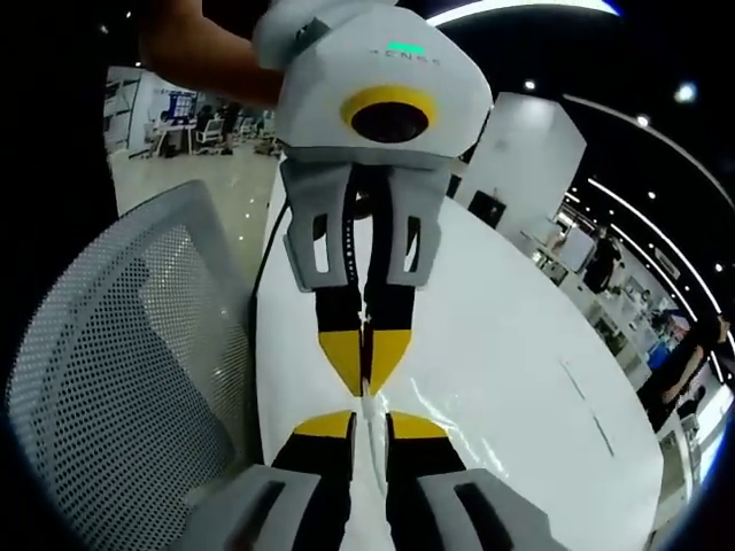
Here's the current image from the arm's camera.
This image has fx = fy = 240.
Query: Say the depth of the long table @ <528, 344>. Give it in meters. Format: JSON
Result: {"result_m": 0.426}
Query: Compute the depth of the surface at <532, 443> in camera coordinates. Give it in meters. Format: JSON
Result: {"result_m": 0.231}
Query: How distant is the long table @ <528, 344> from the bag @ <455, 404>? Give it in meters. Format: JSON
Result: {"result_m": 0.289}
